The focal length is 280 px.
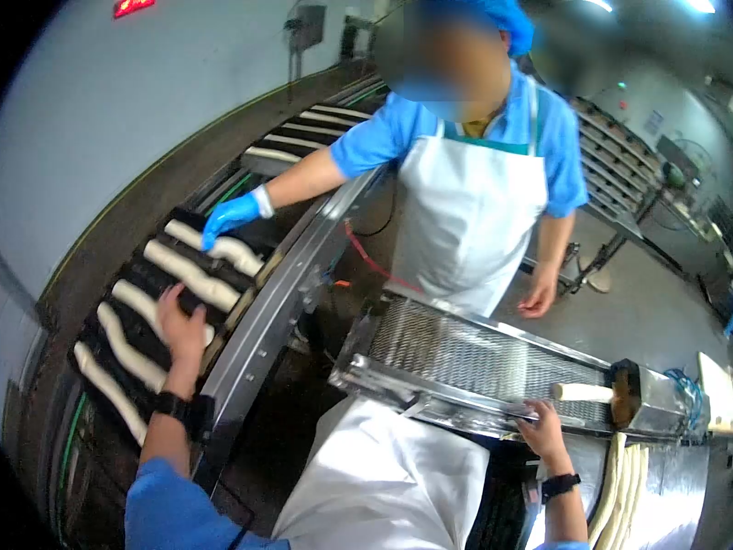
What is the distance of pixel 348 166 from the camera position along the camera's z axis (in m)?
0.59

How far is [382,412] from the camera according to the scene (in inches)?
26.82

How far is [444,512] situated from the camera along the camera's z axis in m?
0.40

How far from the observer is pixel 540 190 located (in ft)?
1.72

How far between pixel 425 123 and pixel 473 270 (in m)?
0.40

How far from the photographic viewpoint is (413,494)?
1.449 feet

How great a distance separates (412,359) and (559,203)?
50.9cm

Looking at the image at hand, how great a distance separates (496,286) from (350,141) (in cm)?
61.5

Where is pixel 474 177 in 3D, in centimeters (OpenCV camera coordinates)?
(21.8, -20.2, 52.1)

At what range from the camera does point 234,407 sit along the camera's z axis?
477mm

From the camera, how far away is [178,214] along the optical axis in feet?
2.29

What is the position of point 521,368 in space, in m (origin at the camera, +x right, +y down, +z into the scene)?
(0.375, 0.231, 0.586)

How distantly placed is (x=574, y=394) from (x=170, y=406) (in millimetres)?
856

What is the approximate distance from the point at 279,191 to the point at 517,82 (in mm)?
579

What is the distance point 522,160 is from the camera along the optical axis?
0.47 m

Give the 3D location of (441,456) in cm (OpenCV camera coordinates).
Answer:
(17.9, 46.3, 59.1)

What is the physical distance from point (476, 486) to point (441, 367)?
13.17 inches

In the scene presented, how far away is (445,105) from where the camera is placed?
19.80 inches
